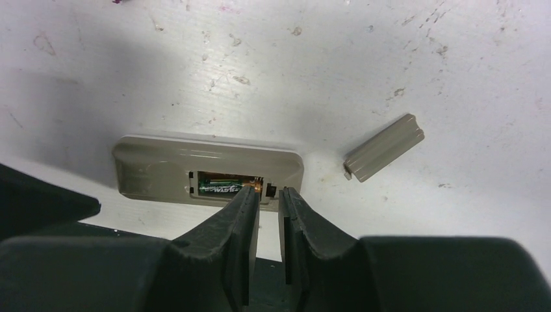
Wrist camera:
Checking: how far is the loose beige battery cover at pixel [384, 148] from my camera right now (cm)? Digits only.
19.8
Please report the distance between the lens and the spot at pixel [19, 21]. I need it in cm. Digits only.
16.4
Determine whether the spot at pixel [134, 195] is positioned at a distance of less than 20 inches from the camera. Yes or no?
yes
